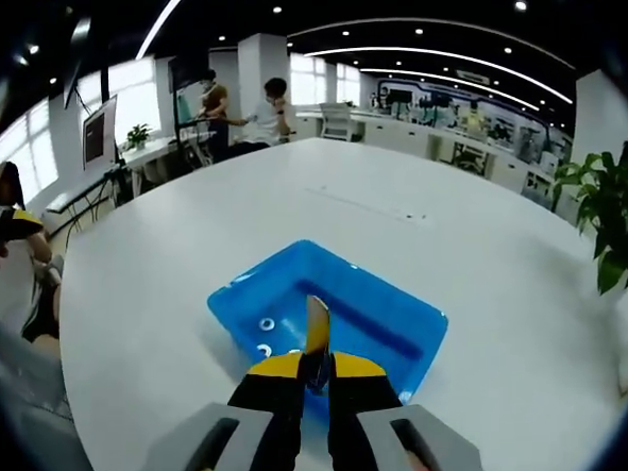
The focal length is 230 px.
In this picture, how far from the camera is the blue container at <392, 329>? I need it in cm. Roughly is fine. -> about 19 centimetres
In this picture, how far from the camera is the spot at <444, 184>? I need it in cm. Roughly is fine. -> about 56 centimetres
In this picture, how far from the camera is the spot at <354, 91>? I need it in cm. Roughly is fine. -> about 513 centimetres
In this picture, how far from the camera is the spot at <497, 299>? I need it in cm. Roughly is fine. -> about 22 centimetres
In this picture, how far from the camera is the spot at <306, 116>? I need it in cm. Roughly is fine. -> about 263 centimetres
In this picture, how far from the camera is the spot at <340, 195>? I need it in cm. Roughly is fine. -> about 47 centimetres
